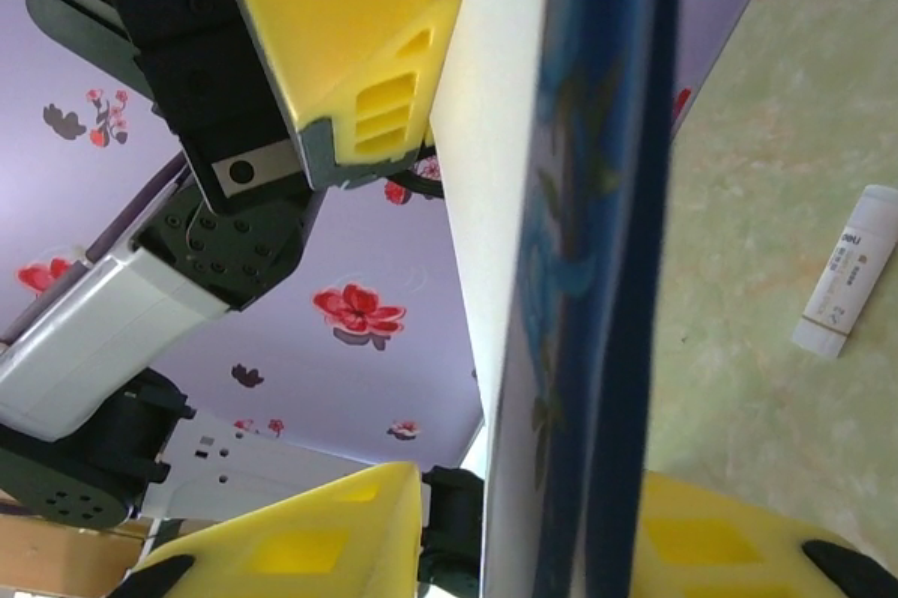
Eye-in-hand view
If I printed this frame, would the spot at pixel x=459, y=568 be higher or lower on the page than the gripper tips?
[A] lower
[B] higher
A
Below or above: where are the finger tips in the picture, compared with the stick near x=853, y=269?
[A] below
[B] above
A
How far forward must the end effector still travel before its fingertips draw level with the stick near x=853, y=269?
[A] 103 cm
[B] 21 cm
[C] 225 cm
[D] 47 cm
B
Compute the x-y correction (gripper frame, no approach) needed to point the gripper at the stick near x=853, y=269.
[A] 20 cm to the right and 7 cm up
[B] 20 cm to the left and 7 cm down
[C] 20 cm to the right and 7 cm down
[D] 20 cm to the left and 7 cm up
C
